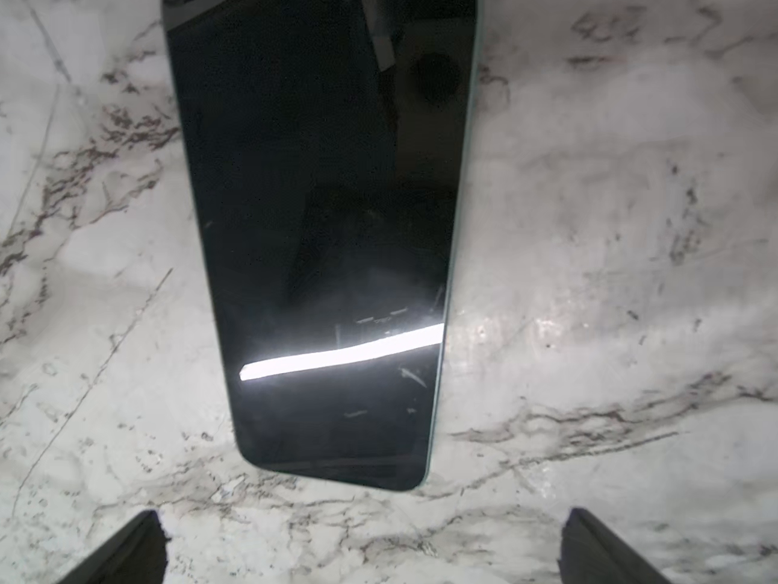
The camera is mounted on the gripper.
hand move to the phone at (323, 52): 0.01 m to the left, then 0.09 m up, then 0.05 m forward
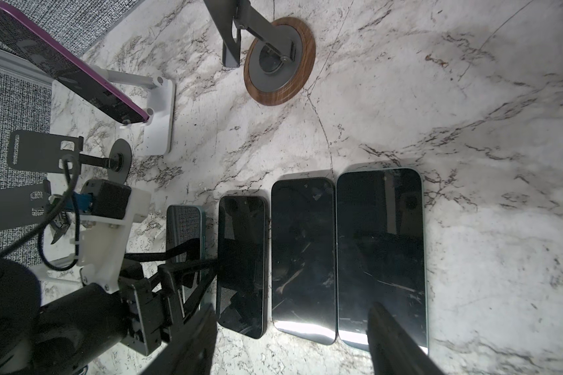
hand move to the purple phone at (68, 68): 0.25 m to the left, then 0.09 m up, then 0.22 m forward
